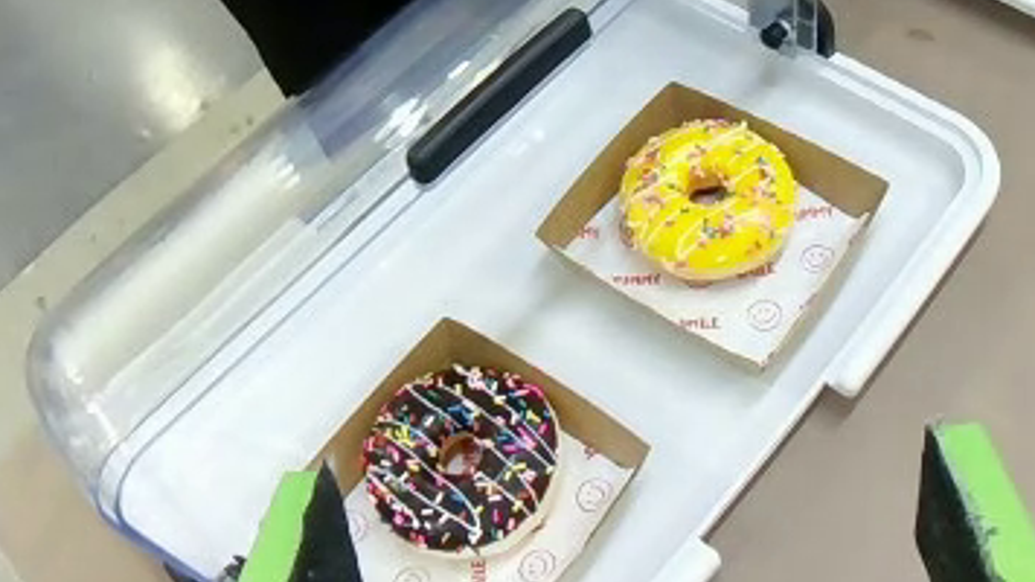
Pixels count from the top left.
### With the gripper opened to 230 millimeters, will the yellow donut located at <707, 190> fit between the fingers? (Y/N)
Y.

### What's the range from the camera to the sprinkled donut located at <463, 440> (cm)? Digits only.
46.7

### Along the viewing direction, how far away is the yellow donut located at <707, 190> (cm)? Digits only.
55.7

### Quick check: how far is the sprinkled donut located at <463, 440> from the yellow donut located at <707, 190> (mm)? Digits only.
187

